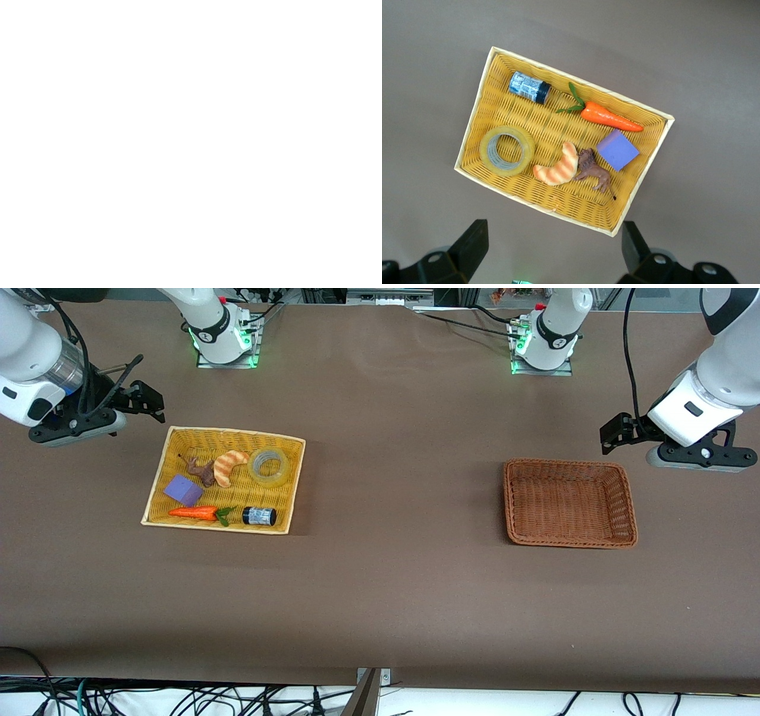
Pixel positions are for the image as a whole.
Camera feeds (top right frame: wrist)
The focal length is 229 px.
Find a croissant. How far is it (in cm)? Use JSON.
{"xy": [558, 168], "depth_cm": 51.8}
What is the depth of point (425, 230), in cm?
60.3
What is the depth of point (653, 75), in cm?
50.5
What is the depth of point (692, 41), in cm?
48.8
